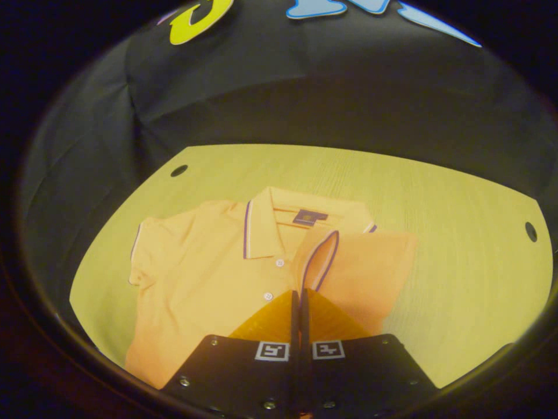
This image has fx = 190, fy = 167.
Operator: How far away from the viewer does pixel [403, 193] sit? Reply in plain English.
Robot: The depth at pixel [403, 193] is 0.248 m.
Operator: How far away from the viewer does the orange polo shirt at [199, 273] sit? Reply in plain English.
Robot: The depth at the orange polo shirt at [199, 273] is 0.201 m.
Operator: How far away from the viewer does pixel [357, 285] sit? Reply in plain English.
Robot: The depth at pixel [357, 285] is 0.160 m.
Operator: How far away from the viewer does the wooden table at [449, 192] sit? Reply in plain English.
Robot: The depth at the wooden table at [449, 192] is 0.226 m.
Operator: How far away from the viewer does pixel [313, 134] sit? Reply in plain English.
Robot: The depth at pixel [313, 134] is 0.377 m.
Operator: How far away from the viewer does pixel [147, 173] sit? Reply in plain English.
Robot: The depth at pixel [147, 173] is 0.794 m.
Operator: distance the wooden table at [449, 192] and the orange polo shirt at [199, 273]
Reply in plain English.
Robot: The direct distance between the wooden table at [449, 192] and the orange polo shirt at [199, 273] works out to 0.420 m.
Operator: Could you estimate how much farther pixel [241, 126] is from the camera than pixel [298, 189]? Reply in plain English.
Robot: Measured from the camera, pixel [241, 126] sits behind pixel [298, 189] by 0.139 m.
